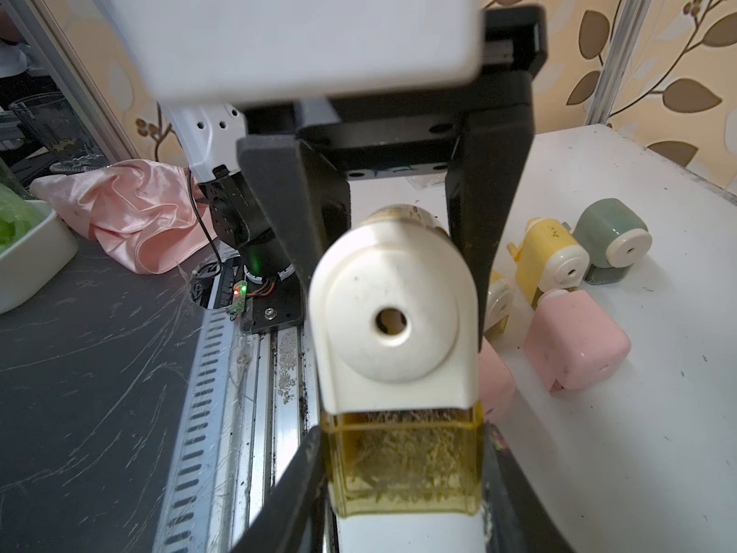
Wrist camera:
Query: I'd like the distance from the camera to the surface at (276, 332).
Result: 37.9 centimetres from the camera.
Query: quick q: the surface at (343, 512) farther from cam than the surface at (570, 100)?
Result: No.
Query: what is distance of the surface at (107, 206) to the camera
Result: Around 50.6 centimetres.
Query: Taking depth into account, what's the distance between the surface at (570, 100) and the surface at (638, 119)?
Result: About 14.5 centimetres.
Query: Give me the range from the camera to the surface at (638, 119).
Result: Around 59.1 centimetres.
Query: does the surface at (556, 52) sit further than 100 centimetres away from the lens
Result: No.
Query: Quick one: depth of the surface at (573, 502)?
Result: Roughly 22.8 centimetres.
